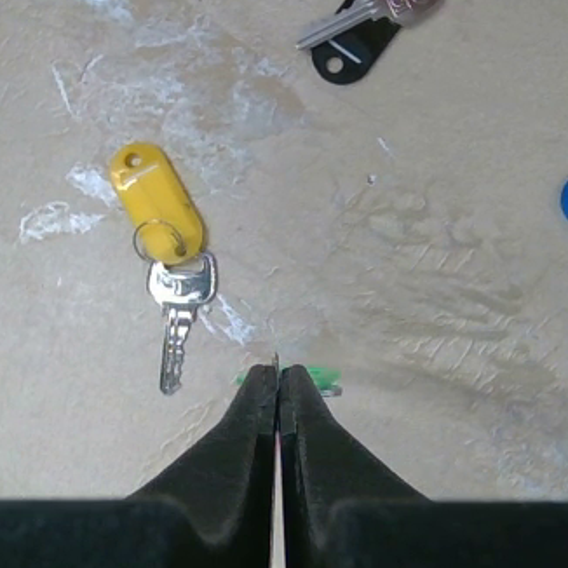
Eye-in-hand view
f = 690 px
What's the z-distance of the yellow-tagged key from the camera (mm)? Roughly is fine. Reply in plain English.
I'd estimate 249 mm.
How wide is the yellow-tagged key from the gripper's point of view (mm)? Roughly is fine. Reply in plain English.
About 22 mm.
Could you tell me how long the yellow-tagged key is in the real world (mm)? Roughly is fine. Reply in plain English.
It's 48 mm long.
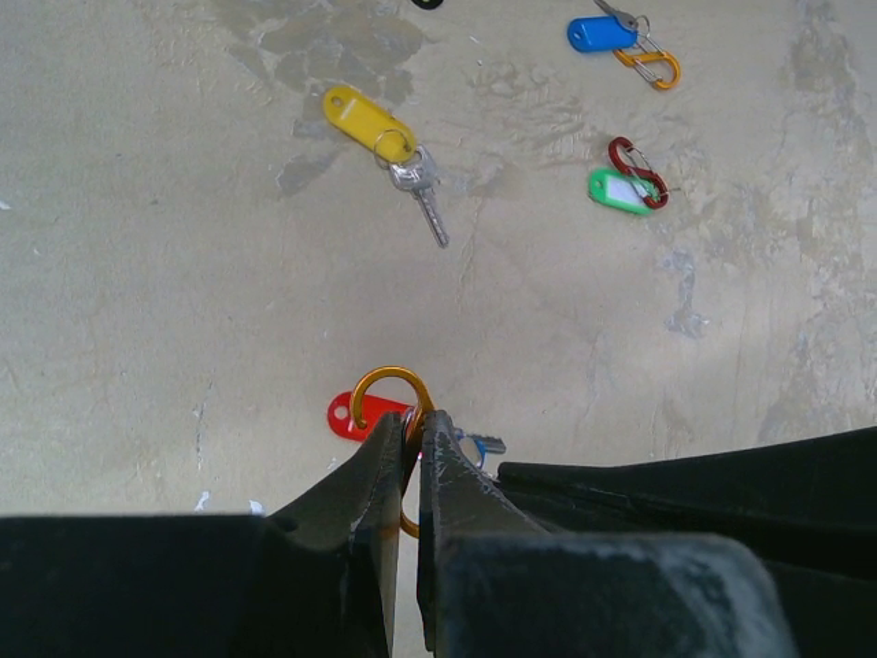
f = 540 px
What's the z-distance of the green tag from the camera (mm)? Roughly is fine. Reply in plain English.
I'd estimate 317 mm.
